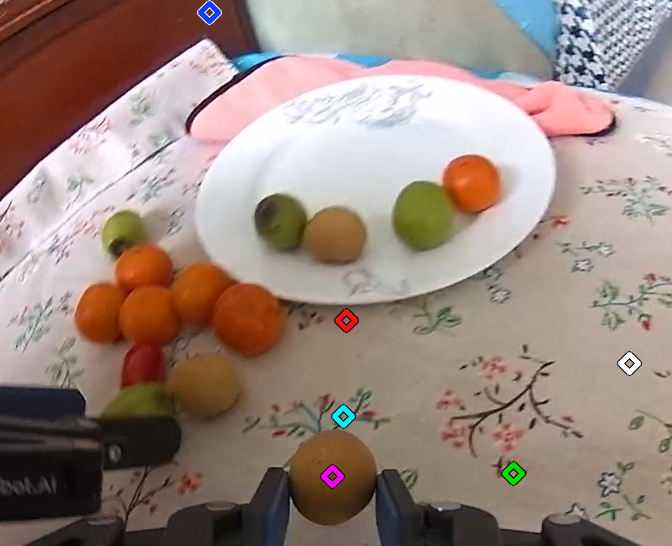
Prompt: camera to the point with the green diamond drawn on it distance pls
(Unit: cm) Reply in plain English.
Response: The depth is 18.1 cm.

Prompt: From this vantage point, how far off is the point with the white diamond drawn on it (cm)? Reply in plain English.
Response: About 20.4 cm from the camera.

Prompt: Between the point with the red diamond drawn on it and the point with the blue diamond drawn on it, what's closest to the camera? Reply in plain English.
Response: The nearer one is the point with the red diamond drawn on it.

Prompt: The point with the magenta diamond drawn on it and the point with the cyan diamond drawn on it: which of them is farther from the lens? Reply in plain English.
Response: The point with the cyan diamond drawn on it is the more distant one.

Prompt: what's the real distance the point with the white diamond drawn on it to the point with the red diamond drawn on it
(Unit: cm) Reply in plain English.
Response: Close to 12.8 cm.

